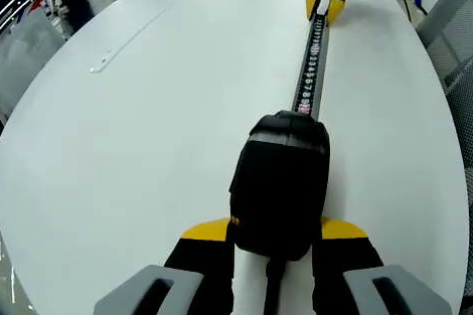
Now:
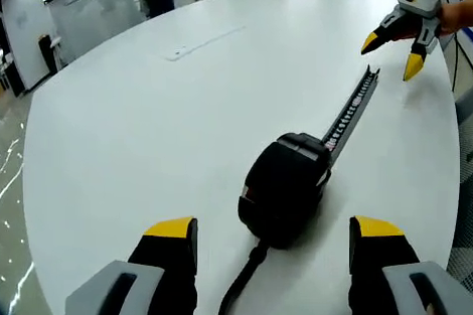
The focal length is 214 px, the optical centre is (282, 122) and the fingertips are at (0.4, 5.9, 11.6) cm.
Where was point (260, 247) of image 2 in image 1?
[274, 261]
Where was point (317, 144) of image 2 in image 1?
[302, 121]
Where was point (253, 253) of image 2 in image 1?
[268, 270]
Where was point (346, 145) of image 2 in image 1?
[322, 100]
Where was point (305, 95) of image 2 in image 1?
[254, 59]
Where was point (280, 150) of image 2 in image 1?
[265, 149]
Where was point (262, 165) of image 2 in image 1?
[247, 174]
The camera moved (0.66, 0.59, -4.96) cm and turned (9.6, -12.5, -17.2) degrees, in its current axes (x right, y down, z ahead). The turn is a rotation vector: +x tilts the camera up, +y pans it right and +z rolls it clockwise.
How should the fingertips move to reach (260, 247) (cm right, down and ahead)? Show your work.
Match in image 1: (274, 261)
Lens distortion: significant, but it mostly cancels in the depth
With the camera's turn undone = (274, 261) rotated by (-9.6, 12.5, 17.2) degrees = (270, 314)
Shift in y = 314 - 247 = 67 px
Pixels from centre = 314 - 122 = 192 px
Depth = (focal length × move down - pixels from centre × move ahead) / shift = (214 × 0.59 - 192 × (-4.96)) / 67 = (126.26 - (-952.32)) / 67 = 1078.58 / 67 = 16.1 cm
Right of the camera ≈ -2.0 cm
Down from the camera ≈ 10.8 cm
Offset = (right, down, depth) - fingertips = (-2.0, 10.8, 16.1) - (0.4, 5.9, 11.6) = (-2.4, 4.9, 4.5) cm
Would closing now pinch that exact spot? no
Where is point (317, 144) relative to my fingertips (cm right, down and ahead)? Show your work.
Match in image 1: (302, 121)
Lens distortion: small
With the camera's turn undone = (302, 121) rotated by (-9.6, 12.5, 17.2) degrees = (345, 171)
Shift in x = 345 - 317 = 28 px
Pixels from centre = 345 - 282 = 63 px
Depth = (focal length × move right - pixels from centre × move ahead) / shift = (214 × 0.66 - 63 × (-4.96)) / 28 = (141.24 - (-312.48)) / 28 = 453.72 / 28 = 16.2 cm
Right of the camera = (x - centre x) × depth / focal length = (317 - 282) × 16.2 / 214 = 2.6 cm
Down from the camera = (y - centre y) × depth / focal length = (144 - 122) × 16.2 / 214 = 1.7 cm
Offset = (right, down, depth) - fingertips = (2.6, 1.7, 16.2) - (0.4, 5.9, 11.6) = (2.2, -4.2, 4.6) cm
Would closing now pinch that exact spot? no
